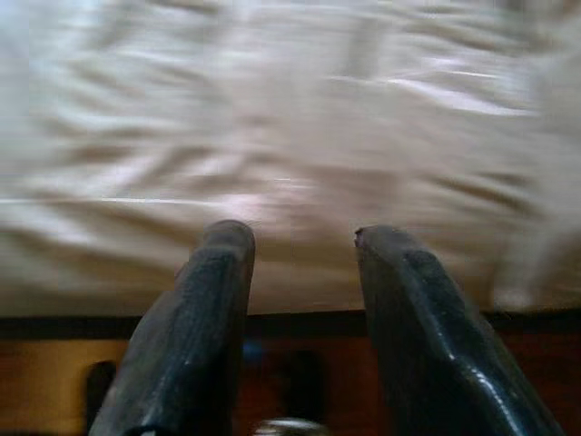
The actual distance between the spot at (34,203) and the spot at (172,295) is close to 259 millimetres.
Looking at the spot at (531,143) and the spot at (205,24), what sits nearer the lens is the spot at (531,143).
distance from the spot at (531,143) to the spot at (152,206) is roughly 271 millimetres
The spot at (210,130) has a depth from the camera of 280 millimetres.
